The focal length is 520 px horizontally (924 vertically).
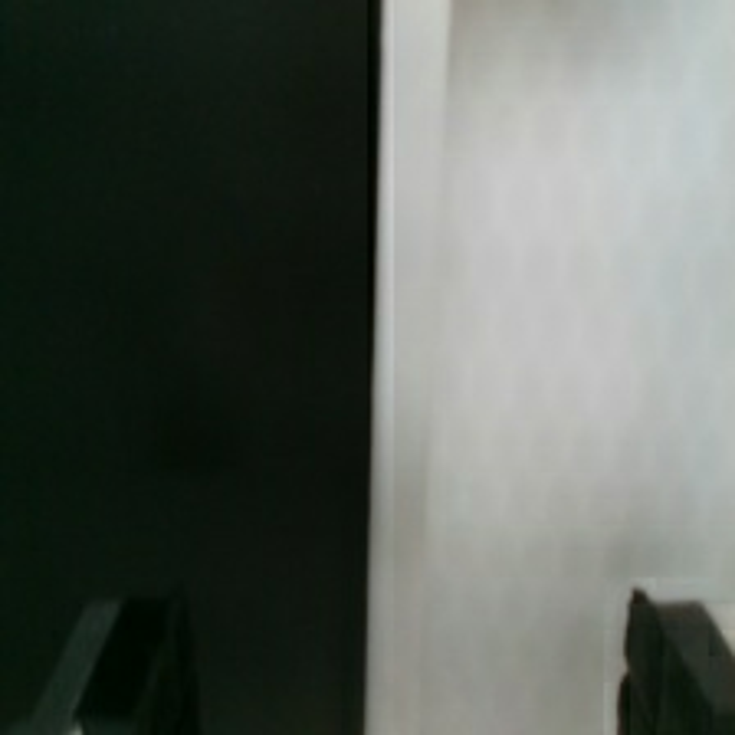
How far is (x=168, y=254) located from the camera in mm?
87

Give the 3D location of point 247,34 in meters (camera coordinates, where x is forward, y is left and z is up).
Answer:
(0.081, 0.019, 0.029)

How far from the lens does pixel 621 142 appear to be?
81mm

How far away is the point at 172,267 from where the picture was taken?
0.286ft

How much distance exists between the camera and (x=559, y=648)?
0.096m

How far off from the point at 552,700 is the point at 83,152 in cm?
9.8

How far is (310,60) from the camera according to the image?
0.266 ft

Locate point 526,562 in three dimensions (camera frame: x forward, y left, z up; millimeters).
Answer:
(93, -28, -20)

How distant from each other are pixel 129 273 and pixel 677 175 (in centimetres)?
8.9

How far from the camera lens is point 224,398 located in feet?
0.298

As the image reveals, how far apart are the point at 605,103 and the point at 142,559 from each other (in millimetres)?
91

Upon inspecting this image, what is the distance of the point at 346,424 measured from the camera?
0.300 ft

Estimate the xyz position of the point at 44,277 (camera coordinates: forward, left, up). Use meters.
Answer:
(0.088, 0.055, 0.008)

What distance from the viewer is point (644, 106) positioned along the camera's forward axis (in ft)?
0.261

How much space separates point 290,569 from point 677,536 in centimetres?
6.9

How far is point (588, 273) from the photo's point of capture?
8.4cm
